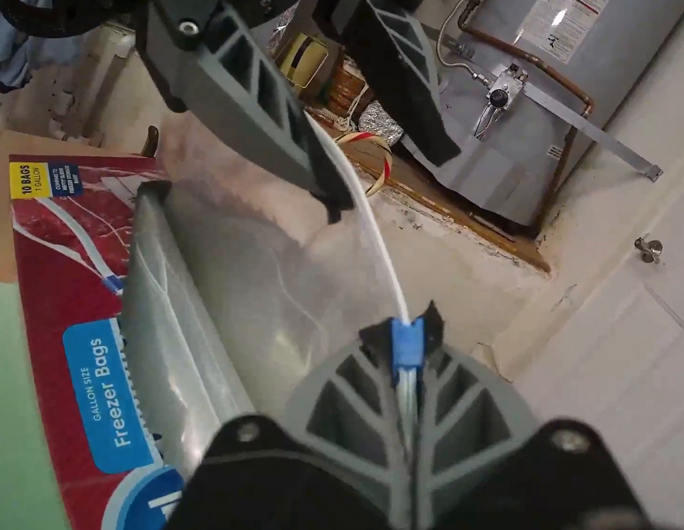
- Depth estimate for the spot at pixel [0, 387], please.
A: 0.10 meters
B: 0.20 meters
C: 0.38 meters
D: 0.05 meters
- B
- Any idea how far the spot at pixel [502, 160] is from the spot at pixel [601, 222]?
A: 0.39 meters
B: 0.21 meters
- A
- Guess how far the spot at pixel [502, 160] is from the lens.
A: 2.16 meters
B: 1.36 meters
- B
- closer one? the spot at pixel [211, 57] / the spot at pixel [497, 139]
A: the spot at pixel [211, 57]
B: the spot at pixel [497, 139]
- A
- Which one's nearer, the spot at pixel [213, 38] or the spot at pixel [540, 139]?
A: the spot at pixel [540, 139]
B: the spot at pixel [213, 38]
- B
- Depth of the spot at pixel [601, 222] from the viewer?
A: 1.38 meters
B: 2.88 meters
C: 0.66 meters
- A
